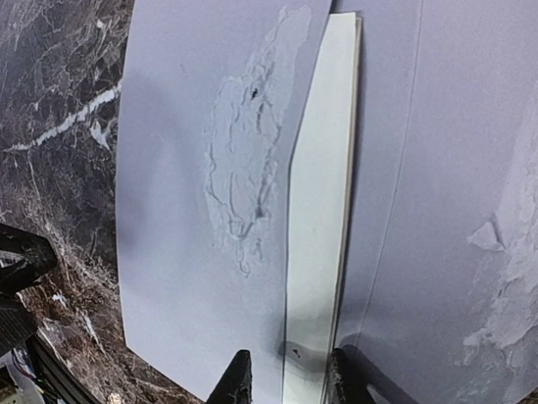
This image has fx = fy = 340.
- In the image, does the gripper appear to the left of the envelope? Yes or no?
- No.
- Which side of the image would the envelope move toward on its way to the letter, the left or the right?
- Right.
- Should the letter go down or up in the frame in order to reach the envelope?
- Up.
